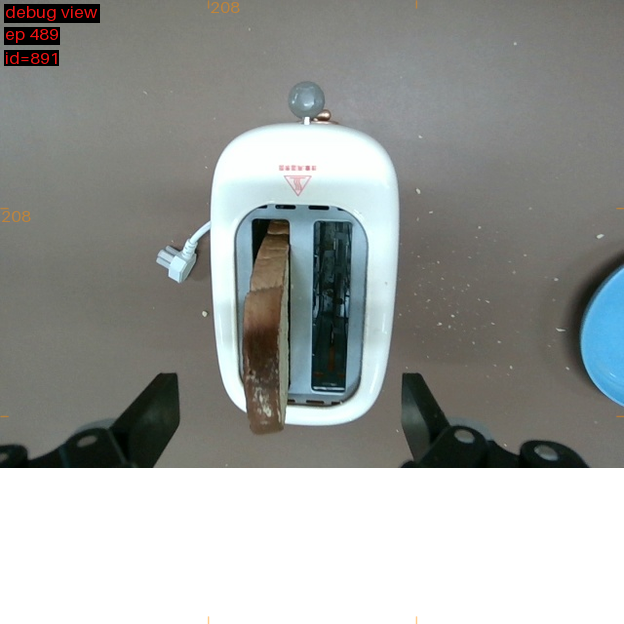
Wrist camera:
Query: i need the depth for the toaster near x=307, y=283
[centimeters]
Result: 26.2 cm
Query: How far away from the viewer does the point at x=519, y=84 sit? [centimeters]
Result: 36.4 cm
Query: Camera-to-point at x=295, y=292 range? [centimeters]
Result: 26.3 cm
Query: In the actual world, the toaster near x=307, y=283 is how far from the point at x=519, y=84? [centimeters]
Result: 29.1 cm
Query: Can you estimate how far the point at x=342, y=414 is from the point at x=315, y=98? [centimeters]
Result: 22.6 cm
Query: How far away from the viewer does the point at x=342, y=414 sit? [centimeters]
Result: 28.1 cm
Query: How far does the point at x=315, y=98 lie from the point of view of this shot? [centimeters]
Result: 24.6 cm
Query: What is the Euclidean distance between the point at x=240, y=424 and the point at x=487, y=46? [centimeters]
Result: 51.5 cm
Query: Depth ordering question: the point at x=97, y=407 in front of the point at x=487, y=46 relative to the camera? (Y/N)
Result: N
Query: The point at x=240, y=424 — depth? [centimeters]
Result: 48.6 cm
